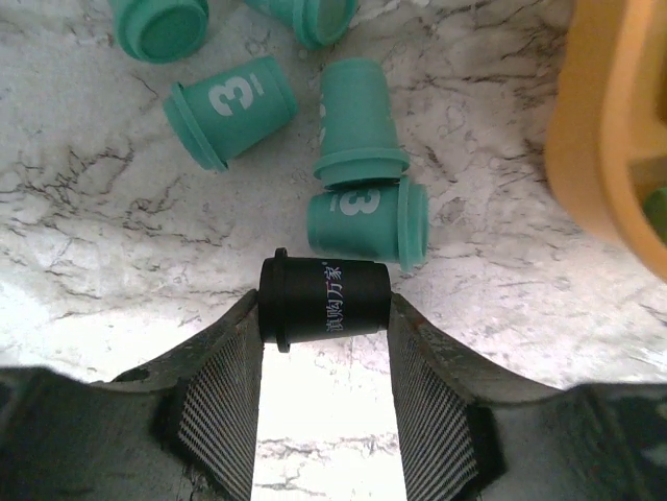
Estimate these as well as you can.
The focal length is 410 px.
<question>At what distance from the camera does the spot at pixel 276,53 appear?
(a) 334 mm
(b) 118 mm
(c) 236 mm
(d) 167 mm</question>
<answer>(d) 167 mm</answer>
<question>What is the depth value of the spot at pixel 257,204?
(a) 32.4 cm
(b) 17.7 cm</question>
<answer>(b) 17.7 cm</answer>
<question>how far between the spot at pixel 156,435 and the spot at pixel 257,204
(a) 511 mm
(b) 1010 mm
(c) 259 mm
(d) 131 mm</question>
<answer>(d) 131 mm</answer>
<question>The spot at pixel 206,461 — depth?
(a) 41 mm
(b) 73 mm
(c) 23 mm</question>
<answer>(b) 73 mm</answer>
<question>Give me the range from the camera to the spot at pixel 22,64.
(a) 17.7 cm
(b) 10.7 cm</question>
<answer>(a) 17.7 cm</answer>
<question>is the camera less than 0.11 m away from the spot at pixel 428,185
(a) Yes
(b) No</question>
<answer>(b) No</answer>
